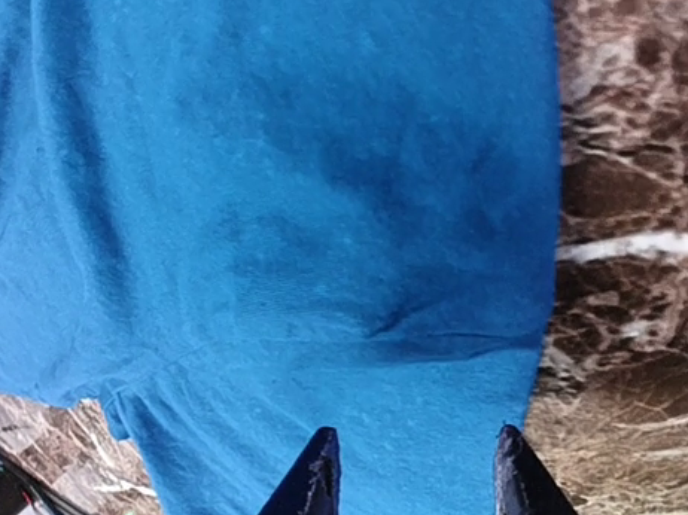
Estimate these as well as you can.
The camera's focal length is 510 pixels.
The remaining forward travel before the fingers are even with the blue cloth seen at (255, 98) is 3.6 cm.
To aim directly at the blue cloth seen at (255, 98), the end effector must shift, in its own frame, up.
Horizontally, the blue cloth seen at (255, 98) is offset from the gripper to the left.
